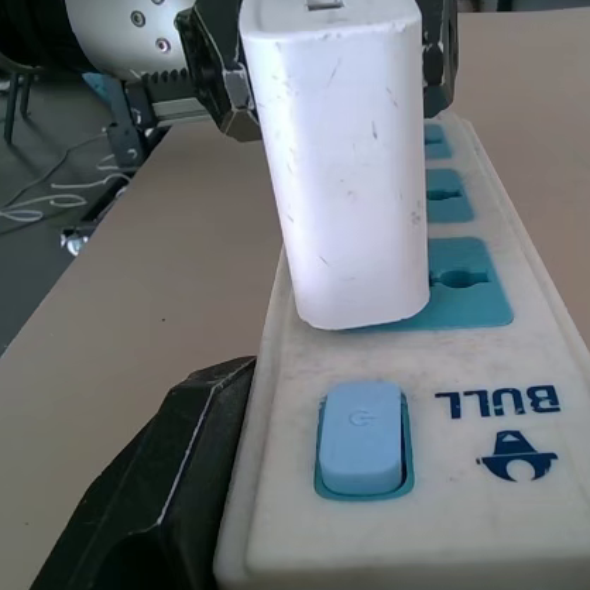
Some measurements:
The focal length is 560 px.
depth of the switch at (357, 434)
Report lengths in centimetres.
7 cm.
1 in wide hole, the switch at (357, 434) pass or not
Yes.
